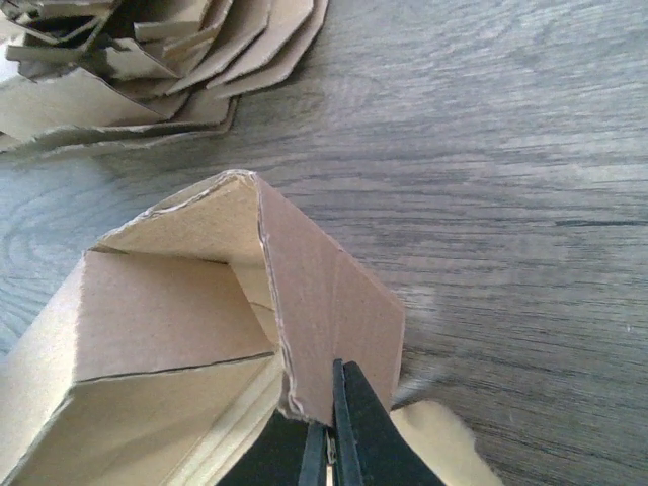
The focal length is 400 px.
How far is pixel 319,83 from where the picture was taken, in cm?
About 23.2 centimetres.
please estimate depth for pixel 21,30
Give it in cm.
It's 25.8 centimetres away.
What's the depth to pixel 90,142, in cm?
It's 24.5 centimetres away.
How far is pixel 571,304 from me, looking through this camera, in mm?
136 millimetres, roughly.
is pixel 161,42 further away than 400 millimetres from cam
No.
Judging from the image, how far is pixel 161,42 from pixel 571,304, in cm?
approx 28.0 centimetres
